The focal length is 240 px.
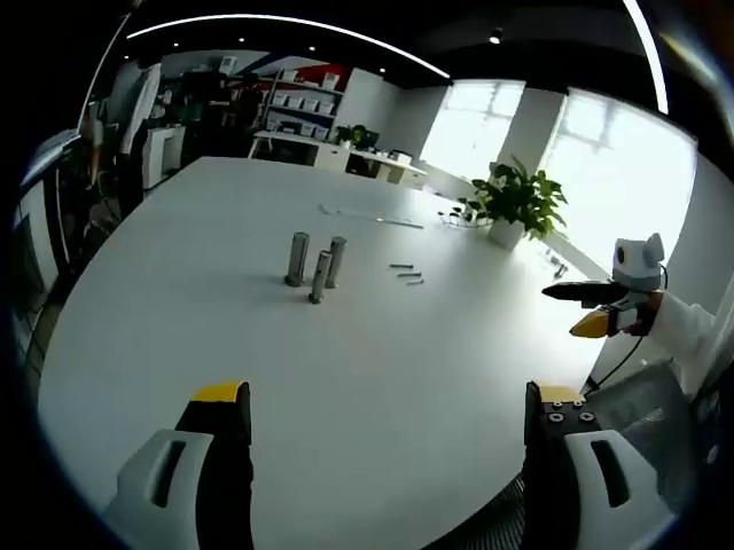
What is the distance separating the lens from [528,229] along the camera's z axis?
73.2cm

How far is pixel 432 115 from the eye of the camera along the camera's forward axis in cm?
375.1

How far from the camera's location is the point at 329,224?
1.582ft

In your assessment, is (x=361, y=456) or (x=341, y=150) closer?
(x=361, y=456)

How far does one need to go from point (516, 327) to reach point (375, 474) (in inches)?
14.06

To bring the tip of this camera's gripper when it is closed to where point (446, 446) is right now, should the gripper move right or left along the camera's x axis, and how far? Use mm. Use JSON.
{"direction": "right", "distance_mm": 53}

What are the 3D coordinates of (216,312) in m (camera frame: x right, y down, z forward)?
(-0.172, 0.033, 0.207)

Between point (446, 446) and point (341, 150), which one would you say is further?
point (341, 150)

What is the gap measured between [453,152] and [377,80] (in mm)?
2827

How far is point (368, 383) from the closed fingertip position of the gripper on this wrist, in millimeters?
102

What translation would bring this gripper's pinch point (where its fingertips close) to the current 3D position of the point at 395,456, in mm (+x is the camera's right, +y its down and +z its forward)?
(6, 80, 39)

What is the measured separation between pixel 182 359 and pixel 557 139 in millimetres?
3250

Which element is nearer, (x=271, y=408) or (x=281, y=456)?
(x=281, y=456)

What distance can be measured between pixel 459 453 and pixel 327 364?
147mm

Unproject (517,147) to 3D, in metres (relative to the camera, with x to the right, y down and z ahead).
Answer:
(1.648, -1.621, 2.312)

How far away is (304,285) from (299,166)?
2.777 ft

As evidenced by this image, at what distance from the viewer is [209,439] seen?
111 mm

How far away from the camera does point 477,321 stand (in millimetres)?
361

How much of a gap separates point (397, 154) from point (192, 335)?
13.319ft

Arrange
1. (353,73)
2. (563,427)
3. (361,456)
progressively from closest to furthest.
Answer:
(563,427), (361,456), (353,73)

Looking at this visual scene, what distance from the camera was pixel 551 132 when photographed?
188.9 centimetres

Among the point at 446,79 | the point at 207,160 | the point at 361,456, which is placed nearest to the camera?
the point at 361,456

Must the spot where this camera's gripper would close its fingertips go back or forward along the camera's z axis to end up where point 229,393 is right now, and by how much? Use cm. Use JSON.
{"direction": "back", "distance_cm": 3.6}

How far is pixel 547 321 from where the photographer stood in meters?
0.459

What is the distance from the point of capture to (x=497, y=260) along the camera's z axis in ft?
2.258

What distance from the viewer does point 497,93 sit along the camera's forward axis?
2.554 metres

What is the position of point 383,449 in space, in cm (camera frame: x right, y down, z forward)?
(0.1, 13.4, 15.8)
